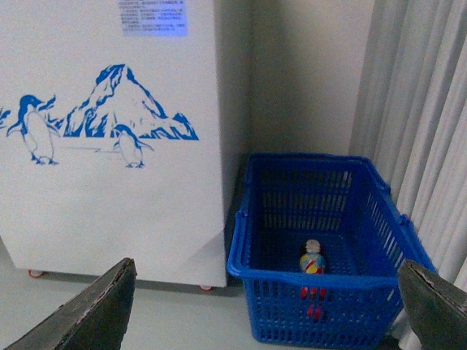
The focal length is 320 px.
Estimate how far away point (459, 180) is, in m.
0.462
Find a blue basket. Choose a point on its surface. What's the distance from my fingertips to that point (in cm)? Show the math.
Where the fingertips would meet: at (263, 271), depth ~ 10.0 cm
Blue basket: at (368, 309), depth ~ 59.9 cm
Forward = object depth - fingertip depth = 59.9 - 10.0 = 49.9 cm
Right of the fingertips ~ 23.4 cm
Down from the fingertips ~ 18.4 cm
Total distance = sqrt(forward**2 + right**2 + down**2) = sqrt(49.9**2 + 23.4**2 + 18.4**2) = 58.1 cm
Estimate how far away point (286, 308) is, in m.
0.631
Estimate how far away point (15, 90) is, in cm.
54.2
